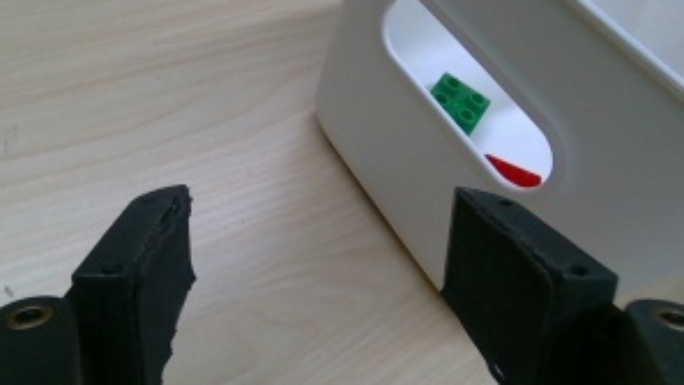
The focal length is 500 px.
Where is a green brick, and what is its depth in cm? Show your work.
Location: (459, 100)
Edges: (438, 83), (479, 117)
Size in pixels = sqrt((479 - 438)^2 + (117 - 83)^2) = 53 px
Real size ≈ 3.1 cm
Depth = focal length * real size / size in pixels = 500 * 3.1 / 53 = 29.2 cm
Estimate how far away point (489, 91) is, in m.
0.322
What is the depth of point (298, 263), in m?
0.239
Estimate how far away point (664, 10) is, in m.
0.321
